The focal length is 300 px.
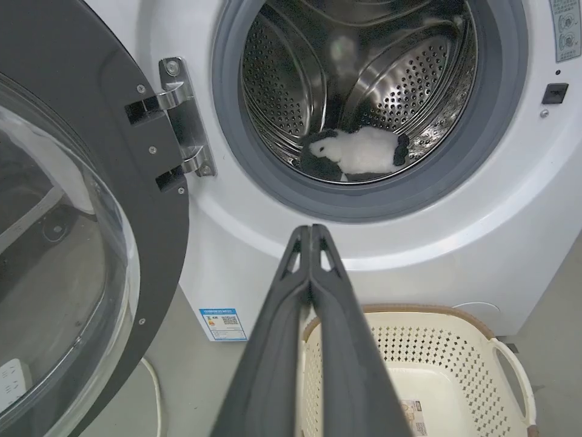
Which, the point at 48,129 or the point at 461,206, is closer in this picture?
the point at 48,129

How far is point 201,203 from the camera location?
0.415 meters

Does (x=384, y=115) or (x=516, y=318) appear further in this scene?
(x=384, y=115)

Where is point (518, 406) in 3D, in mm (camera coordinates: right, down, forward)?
(295, 246, 364)

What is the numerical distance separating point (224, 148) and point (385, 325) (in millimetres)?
401

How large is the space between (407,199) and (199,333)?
0.535 metres

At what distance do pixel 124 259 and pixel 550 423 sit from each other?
2.225 feet

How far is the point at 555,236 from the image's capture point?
0.389 meters

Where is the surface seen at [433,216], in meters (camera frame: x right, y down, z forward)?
(0.201, -0.003, 0.412)

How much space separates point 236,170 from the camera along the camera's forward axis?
398mm

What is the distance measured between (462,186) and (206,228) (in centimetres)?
35.8

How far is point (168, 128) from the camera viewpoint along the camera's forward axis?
31.4cm

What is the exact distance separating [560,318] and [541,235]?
0.350m

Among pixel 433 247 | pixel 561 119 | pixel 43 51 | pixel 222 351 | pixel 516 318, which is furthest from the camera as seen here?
pixel 222 351

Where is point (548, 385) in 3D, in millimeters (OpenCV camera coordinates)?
(463, 303, 497)

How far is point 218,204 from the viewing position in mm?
430

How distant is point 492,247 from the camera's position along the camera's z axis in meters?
0.410

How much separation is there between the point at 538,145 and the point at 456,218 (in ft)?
0.434

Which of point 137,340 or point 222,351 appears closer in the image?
point 137,340

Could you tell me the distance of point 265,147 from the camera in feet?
1.350

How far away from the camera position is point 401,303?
0.505 meters

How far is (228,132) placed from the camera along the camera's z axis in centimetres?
36.2

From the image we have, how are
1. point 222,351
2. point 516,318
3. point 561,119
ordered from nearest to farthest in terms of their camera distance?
point 561,119
point 516,318
point 222,351
